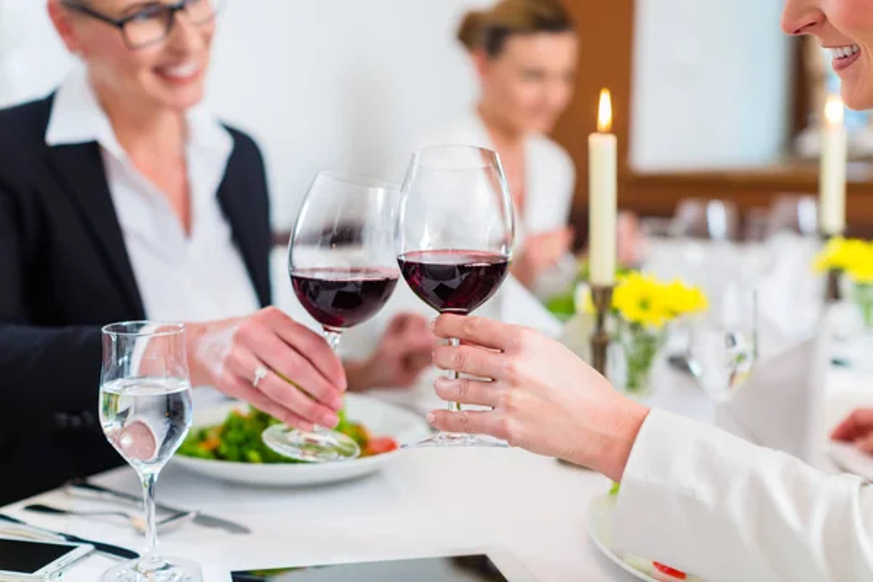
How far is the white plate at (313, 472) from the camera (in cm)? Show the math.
Endpoints: (192, 431), (422, 420)
True size ≈ 28.3 cm
Size in the image = sqrt((422 - 192)^2 + (431 - 420)^2) = 230 px
Focal length ≈ 930 px
Distance = focal length * true size / size in the image = 930 * 28.3 / 230 = 114.4 cm
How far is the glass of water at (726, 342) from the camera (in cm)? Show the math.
Endpoints: (727, 285), (726, 397)
True size ≈ 15.9 cm
Size in the image = sqrt((727 - 726)^2 + (397 - 285)^2) = 112 px
Distance = focal length * true size / size in the image = 930 * 15.9 / 112 = 132.0 cm
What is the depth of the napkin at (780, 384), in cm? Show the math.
Endpoints: (822, 317), (822, 468)
True size ≈ 18.9 cm
Size in the image = 468 - 317 = 151 px
Distance = focal length * true size / size in the image = 930 * 18.9 / 151 = 116.4 cm
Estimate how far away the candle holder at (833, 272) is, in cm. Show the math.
Endpoints: (835, 235), (831, 302)
True size ≈ 16.1 cm
Size in the image = sqrt((835 - 831)^2 + (302 - 235)^2) = 67 px
Distance = focal length * true size / size in the image = 930 * 16.1 / 67 = 223.5 cm
